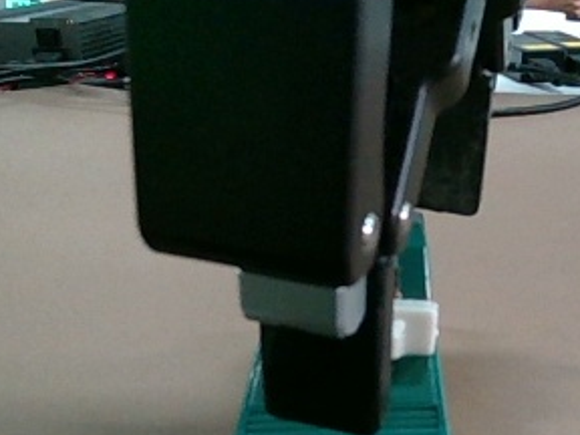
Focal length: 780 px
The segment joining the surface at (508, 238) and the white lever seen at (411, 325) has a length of 7.1 in.
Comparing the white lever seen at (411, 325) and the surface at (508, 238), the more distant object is the surface at (508, 238).
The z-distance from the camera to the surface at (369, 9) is 3.6 in.
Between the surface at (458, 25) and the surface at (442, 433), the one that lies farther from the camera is the surface at (442, 433).
